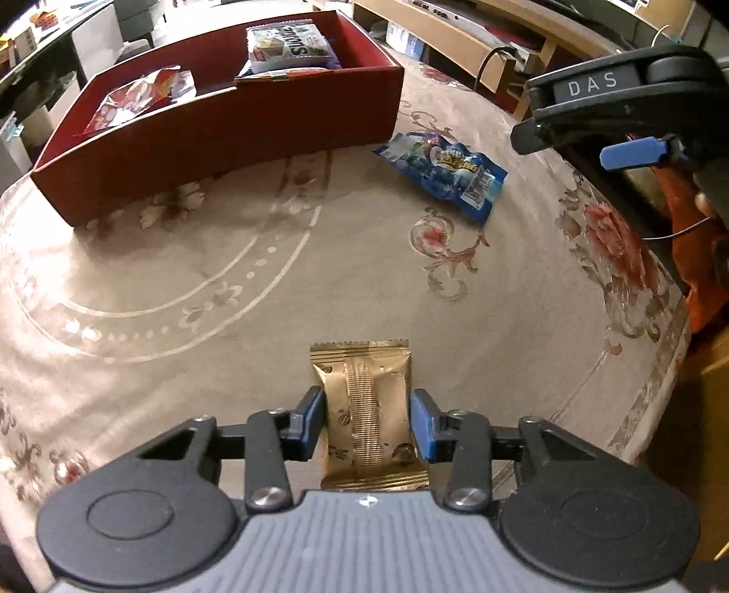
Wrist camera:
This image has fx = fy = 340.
Question: Which one is less deep in the scene, the surface at [354, 323] or the surface at [315, 460]?
Answer: the surface at [315, 460]

Question: How much distance separates the camera from the surface at [181, 212]?
Answer: about 7.8 inches

Question: Which is farther from the spot the photo was taken from, the surface at [602, 94] or the surface at [476, 255]?
Answer: the surface at [476, 255]

